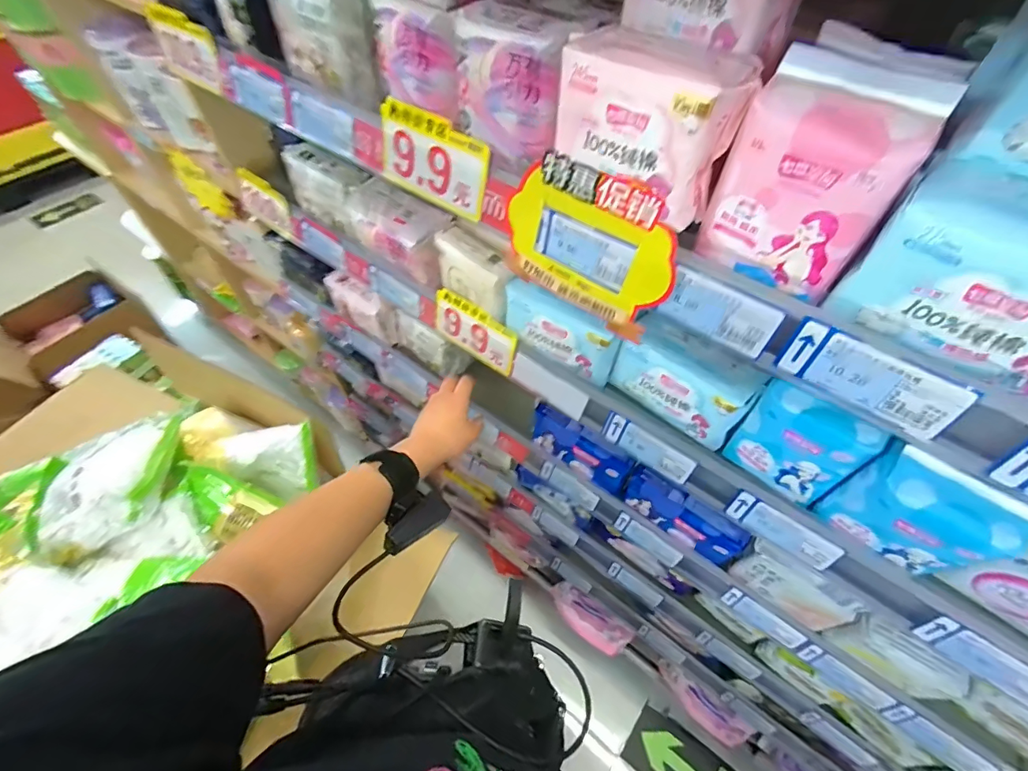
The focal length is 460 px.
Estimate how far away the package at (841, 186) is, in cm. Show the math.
Endpoints: (894, 47), (766, 285)
Real size ~ 15.6 cm
Size in the image = sqrt((894 - 766)**2 + (285 - 47)**2) = 270 px
Distance = focal length * real size / size in the image = 460 * 15.6 / 270 = 26.6 cm
